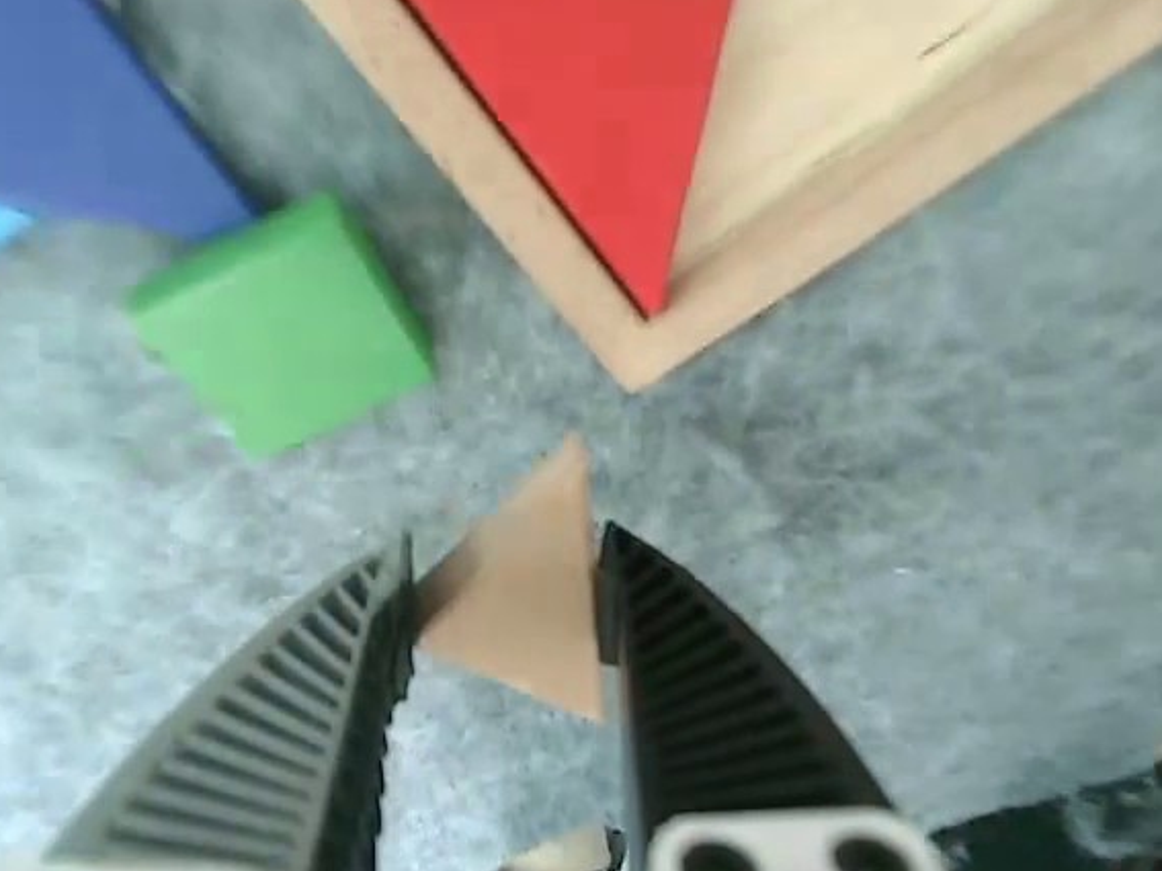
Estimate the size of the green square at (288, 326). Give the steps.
Physical span ~ 3.5 cm
Opposite edges: (184, 381), (386, 276)
Span in pixels = sqrt((386 - 184)**2 + (381 - 276)**2) = 228 px
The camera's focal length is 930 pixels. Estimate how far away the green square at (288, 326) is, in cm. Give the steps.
Distance = focal length * physical span / span in pixels = 930 * 3.5 / 228 = 14.3 cm
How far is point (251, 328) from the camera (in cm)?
13.8
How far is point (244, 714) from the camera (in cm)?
9.3
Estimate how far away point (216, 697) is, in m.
0.094
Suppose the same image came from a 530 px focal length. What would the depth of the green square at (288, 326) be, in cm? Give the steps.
Distance = focal length * physical span / span in pixels = 530 * 3.5 / 228 = 8.1 cm
